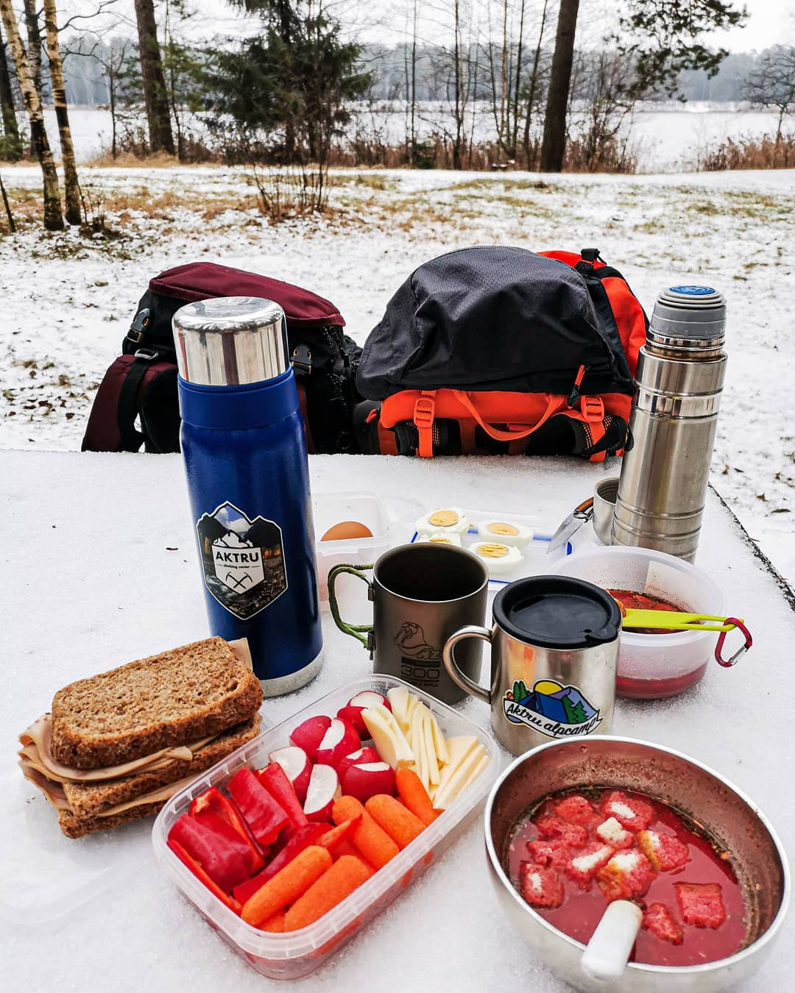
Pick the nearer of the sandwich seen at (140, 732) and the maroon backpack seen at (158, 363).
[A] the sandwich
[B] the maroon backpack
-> [A]
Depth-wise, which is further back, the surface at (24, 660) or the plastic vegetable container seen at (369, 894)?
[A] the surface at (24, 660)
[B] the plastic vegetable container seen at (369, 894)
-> [A]
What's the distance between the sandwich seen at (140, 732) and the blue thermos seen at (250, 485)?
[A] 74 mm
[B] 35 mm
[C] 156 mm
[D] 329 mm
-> [C]
